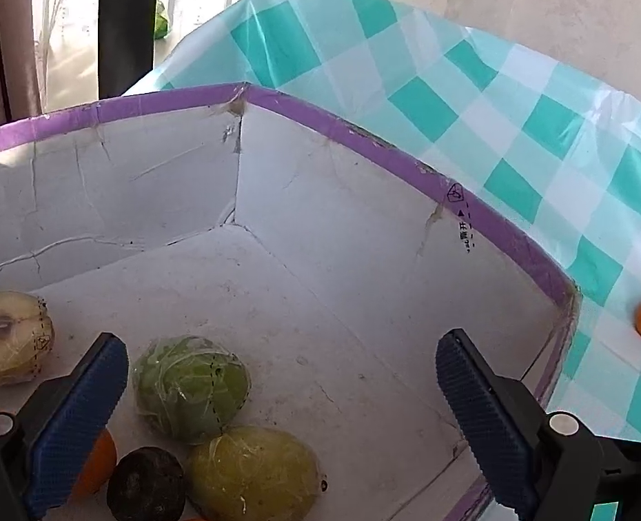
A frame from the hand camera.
How much distance separates the camera from the teal checked tablecloth at (626, 195)? 14.0 inches
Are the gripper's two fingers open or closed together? The gripper's fingers are open, with a wide gap between them.
Quick one: depth of the spot at (91, 431)? 3.3 inches
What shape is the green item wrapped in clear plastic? It is roughly round, like a ball.
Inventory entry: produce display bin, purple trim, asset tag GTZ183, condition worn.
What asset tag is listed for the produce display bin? The asset tag listed is GTZ183.
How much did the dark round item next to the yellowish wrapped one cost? Can't tell from the photo.
